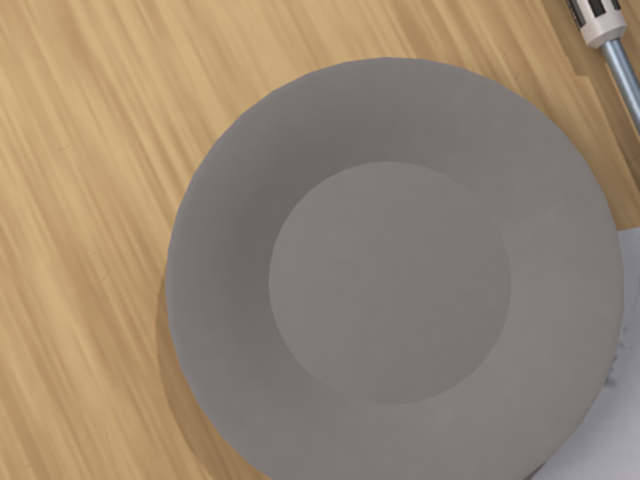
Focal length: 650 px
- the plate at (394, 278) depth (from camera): 25.9 centimetres
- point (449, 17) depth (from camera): 27.3 centimetres
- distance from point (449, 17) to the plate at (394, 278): 11.3 centimetres
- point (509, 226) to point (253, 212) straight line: 10.2 centimetres
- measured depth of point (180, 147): 26.8 centimetres
